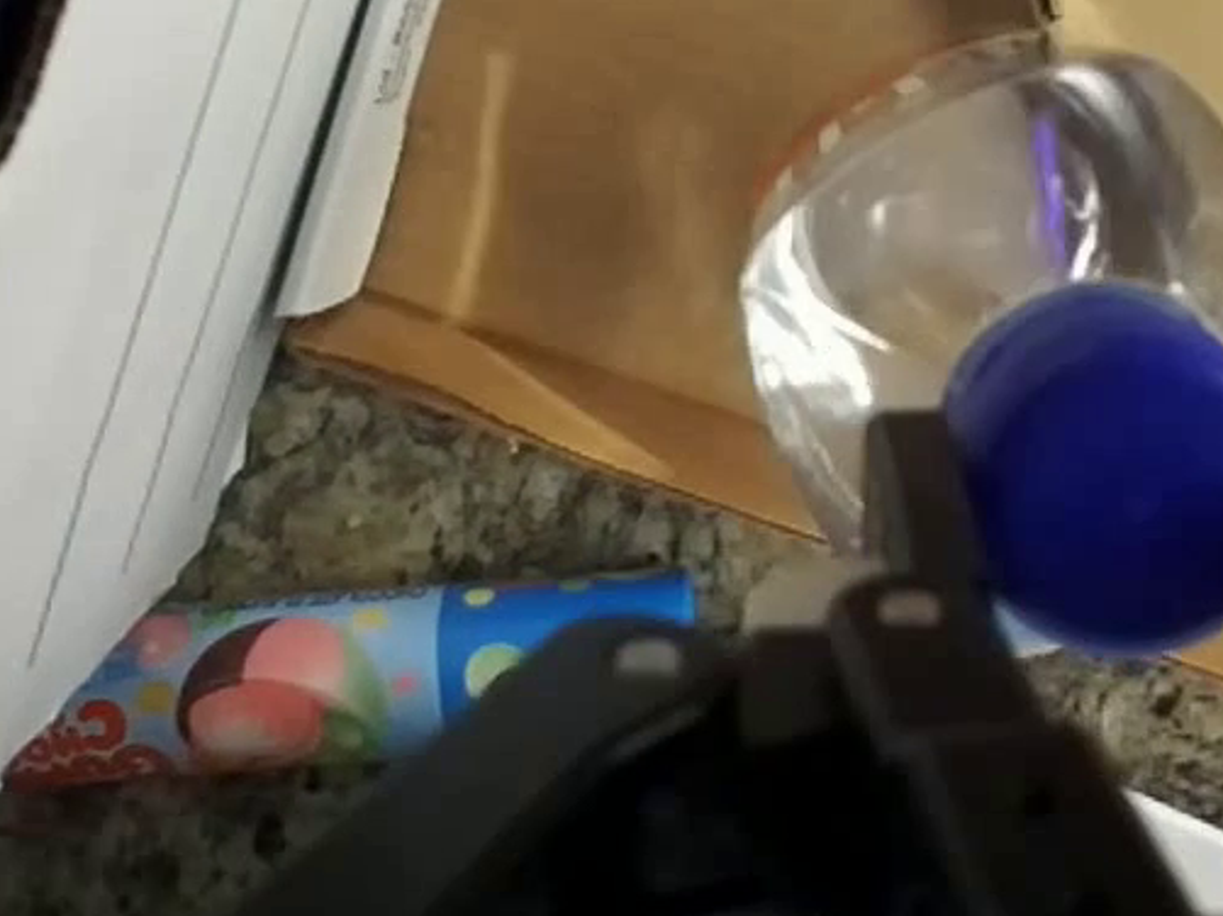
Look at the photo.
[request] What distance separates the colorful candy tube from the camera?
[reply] Depth: 35.4 centimeters.
